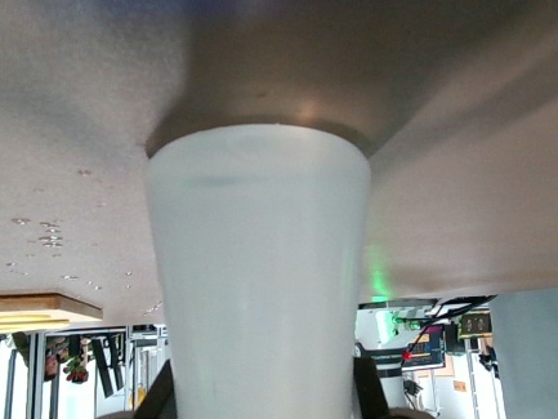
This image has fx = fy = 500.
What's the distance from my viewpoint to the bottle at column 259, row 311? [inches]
4.8 inches

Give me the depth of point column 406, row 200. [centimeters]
22.3 centimeters

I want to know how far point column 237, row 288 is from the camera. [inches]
4.8 inches

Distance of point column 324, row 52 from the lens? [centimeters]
9.8 centimeters

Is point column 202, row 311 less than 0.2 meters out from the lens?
yep

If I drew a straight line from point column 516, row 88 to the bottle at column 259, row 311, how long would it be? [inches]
3.2 inches

